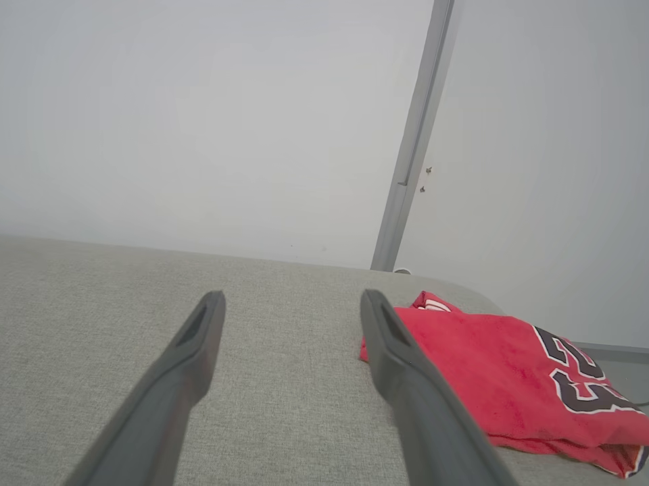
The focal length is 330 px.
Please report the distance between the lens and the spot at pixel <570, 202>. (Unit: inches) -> 31.4 inches
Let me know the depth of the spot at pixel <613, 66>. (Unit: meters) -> 0.684 meters
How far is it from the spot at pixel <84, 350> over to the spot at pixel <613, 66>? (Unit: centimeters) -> 96.9 centimeters
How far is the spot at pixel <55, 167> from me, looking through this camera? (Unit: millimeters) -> 549 millimeters
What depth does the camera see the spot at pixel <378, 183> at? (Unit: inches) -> 25.5 inches
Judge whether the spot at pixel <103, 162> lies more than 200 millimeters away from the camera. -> Yes
